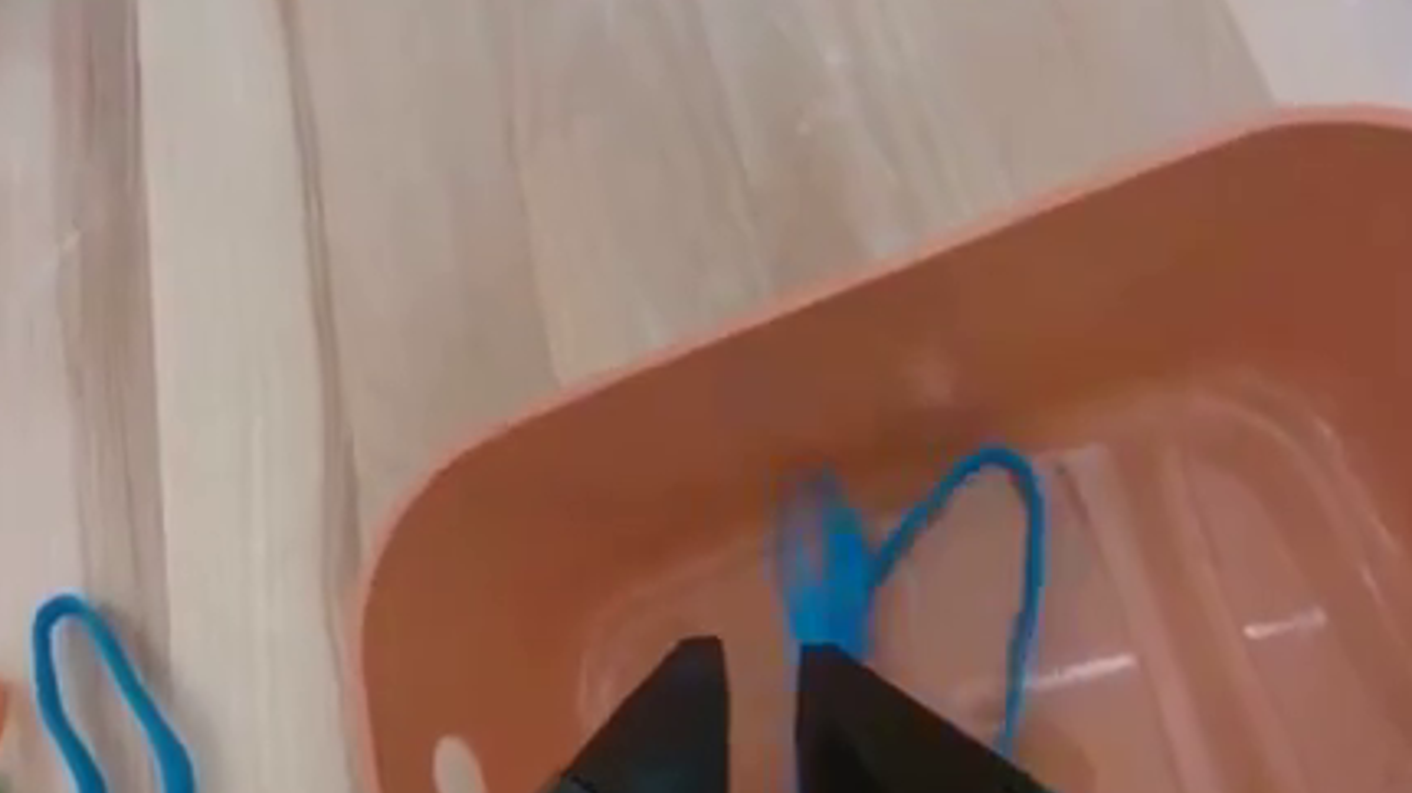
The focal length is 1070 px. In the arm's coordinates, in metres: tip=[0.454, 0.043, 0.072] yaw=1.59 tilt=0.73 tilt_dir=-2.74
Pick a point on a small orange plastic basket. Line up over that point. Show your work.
Small orange plastic basket: at (1374, 693)
Where the gripper would land: (879, 742)
Gap right in the image: about 0.072 m
Gap up in the image: about 0.005 m
Image right, in the arm's axes = (cos(yaw), sin(yaw)) = (cos(1.59), sin(1.59)) = (-0.019, 1.000)
Image up, in the arm's axes = (-sin(yaw), cos(yaw)) = (-1.000, -0.019)
Move = gap right * image right + gap up * image up = 0.072 * (-0.019, 1.000) + 0.005 * (-1.000, -0.019) = (-0.006, 0.072) m
New position = tip + move = (0.454, 0.043) + (-0.006, 0.072) = (0.448, 0.115) m
Distance to move = sqrt((-0.006)^2 + 0.072^2) = 0.072 m
Lined up before moving (within 0.02 m)? 0.072 >= 0.02, so no
